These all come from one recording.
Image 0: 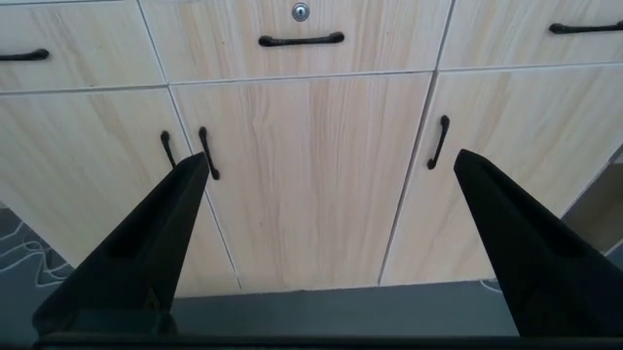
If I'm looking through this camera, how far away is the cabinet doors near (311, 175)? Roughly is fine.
71 centimetres
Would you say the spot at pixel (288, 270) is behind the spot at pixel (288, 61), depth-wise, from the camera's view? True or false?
True
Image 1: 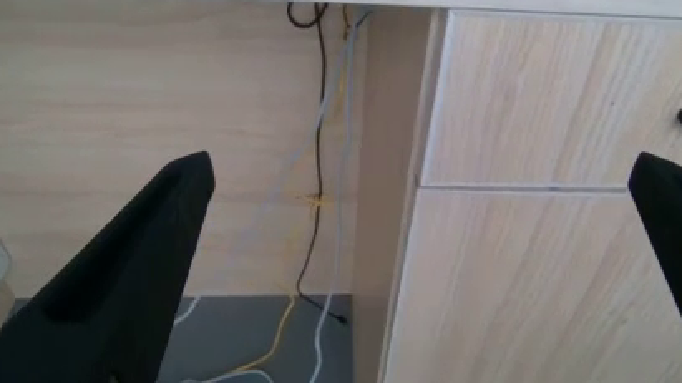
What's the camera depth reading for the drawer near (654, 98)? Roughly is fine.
32 centimetres
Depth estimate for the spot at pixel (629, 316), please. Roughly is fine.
49 centimetres
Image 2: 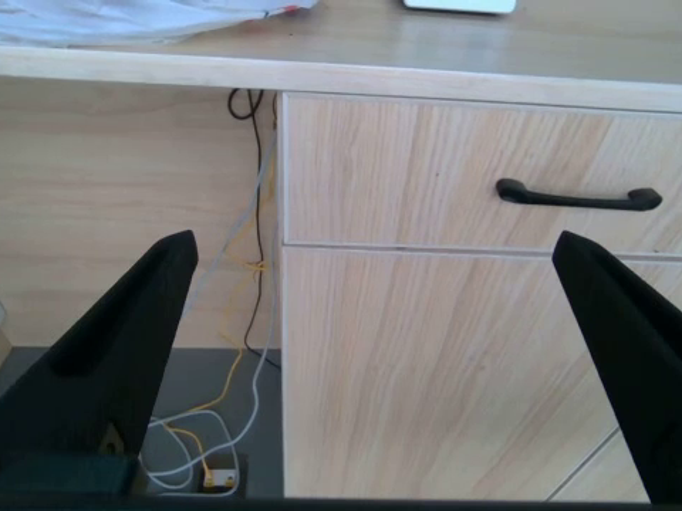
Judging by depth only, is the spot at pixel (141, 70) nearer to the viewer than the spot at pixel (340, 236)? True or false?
True
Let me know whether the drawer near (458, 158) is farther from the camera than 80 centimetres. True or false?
False
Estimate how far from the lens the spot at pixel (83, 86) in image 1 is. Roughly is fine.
91 centimetres
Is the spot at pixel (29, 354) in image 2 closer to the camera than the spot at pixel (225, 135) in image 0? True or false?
False
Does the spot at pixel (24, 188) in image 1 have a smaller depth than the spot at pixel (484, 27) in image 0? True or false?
False
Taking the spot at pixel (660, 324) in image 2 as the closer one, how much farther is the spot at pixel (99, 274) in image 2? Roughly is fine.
99 centimetres
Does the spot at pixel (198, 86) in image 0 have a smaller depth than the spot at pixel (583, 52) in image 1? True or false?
False
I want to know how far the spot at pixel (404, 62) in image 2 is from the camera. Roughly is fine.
30 centimetres
